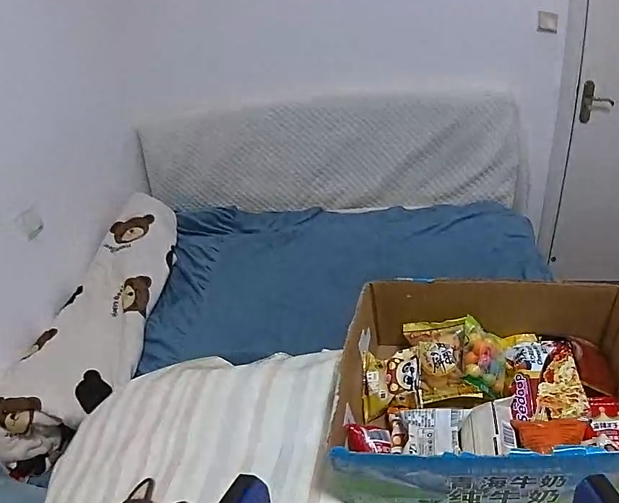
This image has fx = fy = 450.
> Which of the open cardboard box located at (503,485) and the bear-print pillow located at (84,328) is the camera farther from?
The bear-print pillow
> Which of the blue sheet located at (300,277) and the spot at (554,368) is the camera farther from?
The blue sheet located at (300,277)
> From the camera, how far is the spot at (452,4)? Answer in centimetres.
119.9cm
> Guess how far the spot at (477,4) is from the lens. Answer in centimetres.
118.5cm
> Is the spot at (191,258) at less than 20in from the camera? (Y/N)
N
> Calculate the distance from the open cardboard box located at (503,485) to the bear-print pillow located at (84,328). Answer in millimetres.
1054mm
